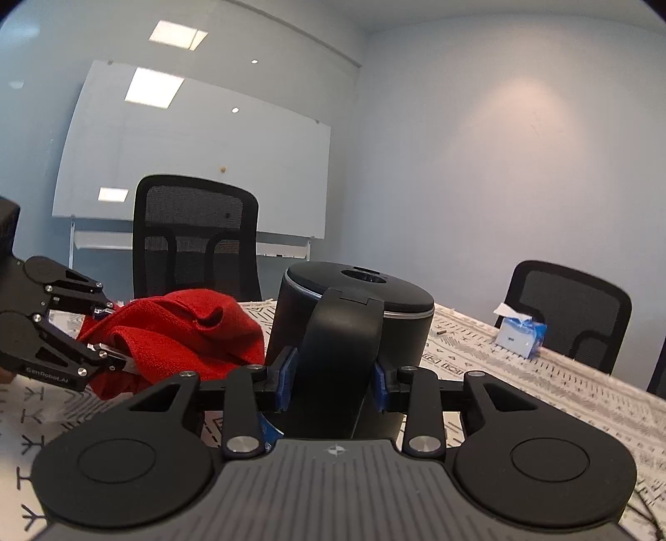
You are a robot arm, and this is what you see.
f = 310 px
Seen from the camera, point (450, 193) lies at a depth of 1.727 m.
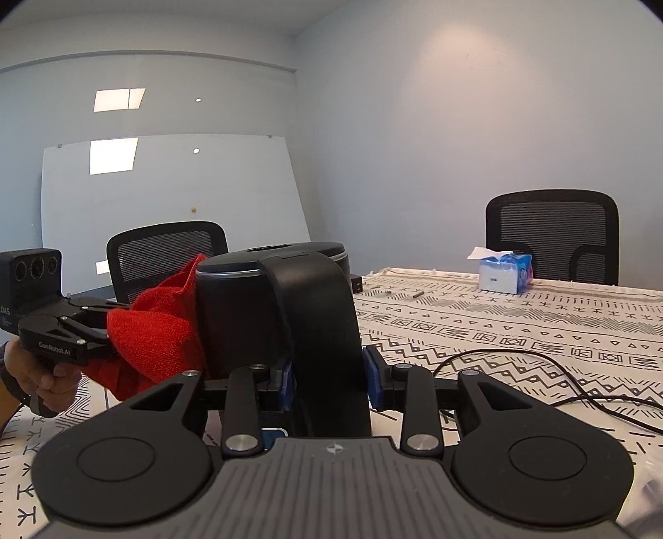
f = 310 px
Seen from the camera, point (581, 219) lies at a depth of 0.647 m.
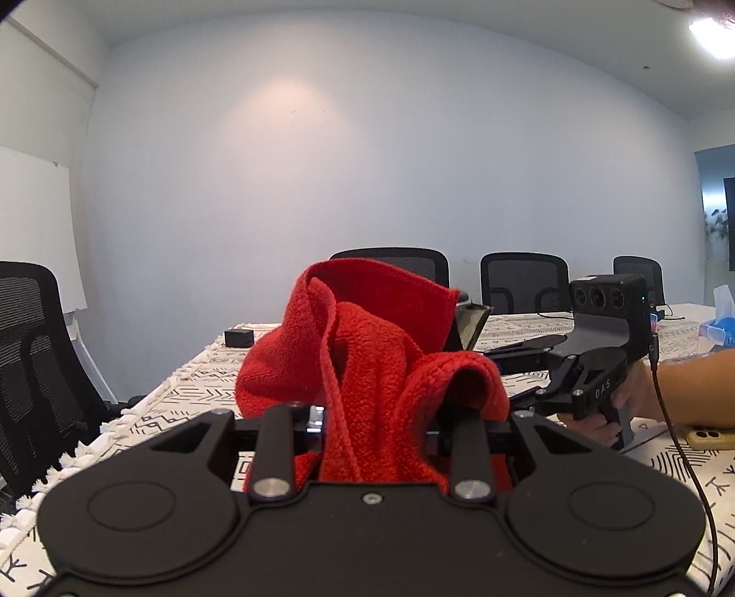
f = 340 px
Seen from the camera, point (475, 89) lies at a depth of 1.812 m.
